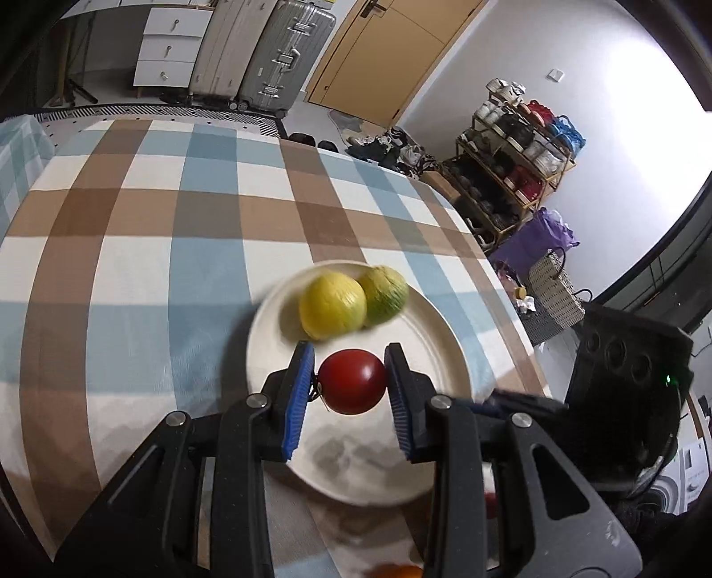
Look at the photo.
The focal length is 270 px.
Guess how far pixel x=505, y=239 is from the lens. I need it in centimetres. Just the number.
164.1

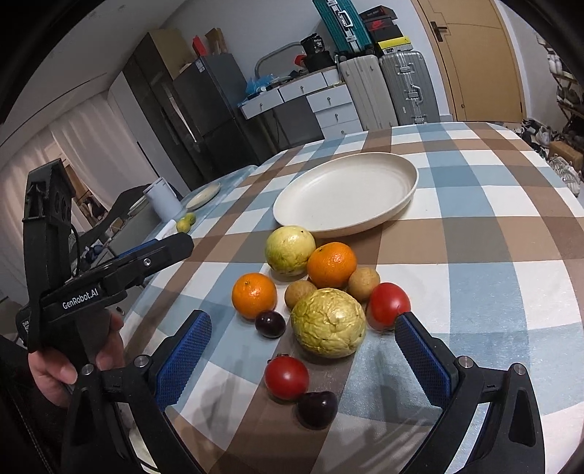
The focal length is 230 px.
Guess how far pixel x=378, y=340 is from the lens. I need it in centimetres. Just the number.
14.4

